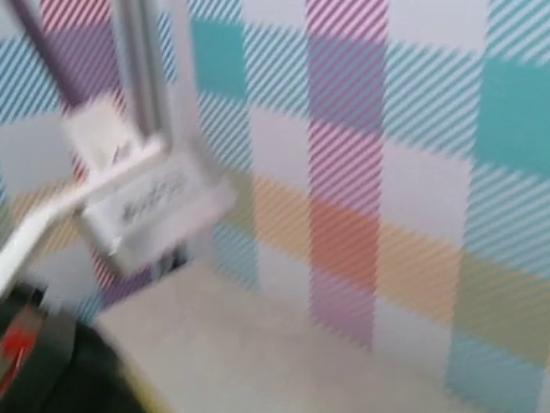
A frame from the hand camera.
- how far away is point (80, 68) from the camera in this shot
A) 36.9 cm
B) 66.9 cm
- B)
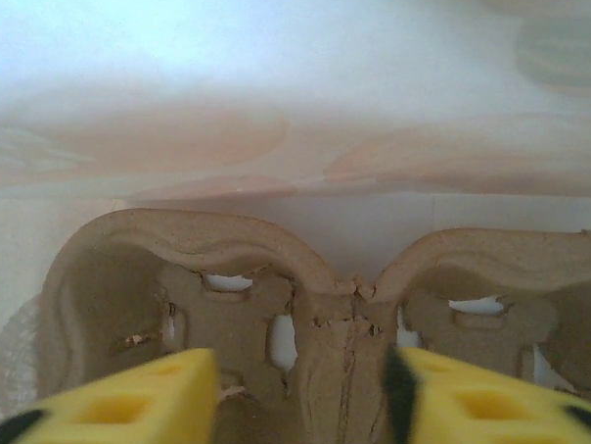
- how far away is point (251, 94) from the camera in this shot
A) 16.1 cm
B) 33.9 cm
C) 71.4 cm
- A)
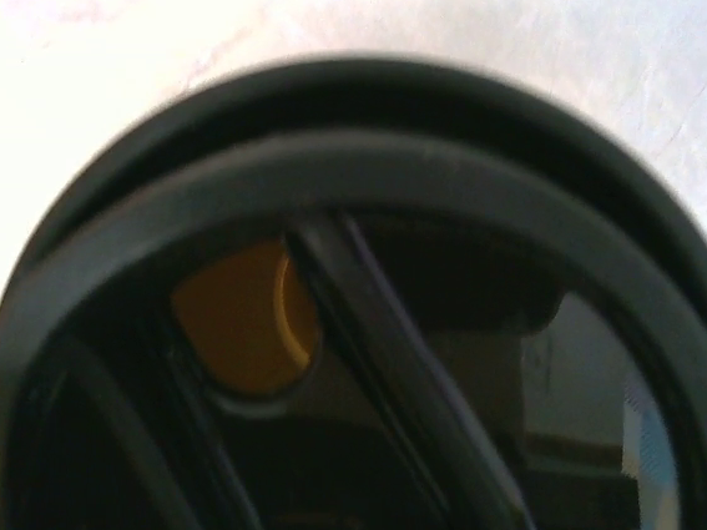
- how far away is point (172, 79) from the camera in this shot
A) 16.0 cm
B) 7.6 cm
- A)
